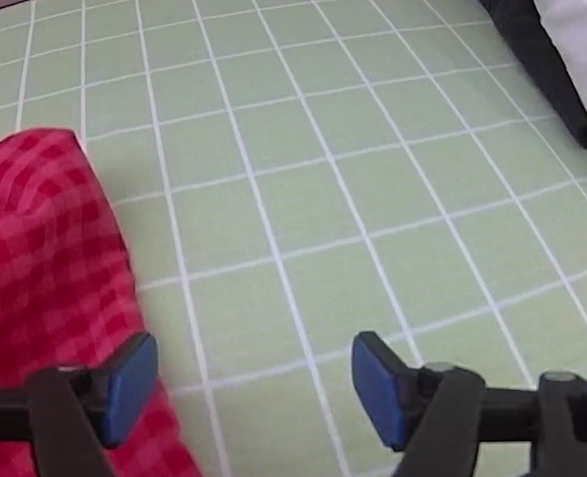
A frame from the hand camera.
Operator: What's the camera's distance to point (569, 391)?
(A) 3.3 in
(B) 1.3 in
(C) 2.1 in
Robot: (A) 3.3 in
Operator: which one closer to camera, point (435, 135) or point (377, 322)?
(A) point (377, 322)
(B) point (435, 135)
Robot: (A) point (377, 322)
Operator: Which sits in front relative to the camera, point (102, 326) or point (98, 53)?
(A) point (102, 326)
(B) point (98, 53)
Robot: (A) point (102, 326)
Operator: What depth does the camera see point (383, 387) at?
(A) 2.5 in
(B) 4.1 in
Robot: (B) 4.1 in
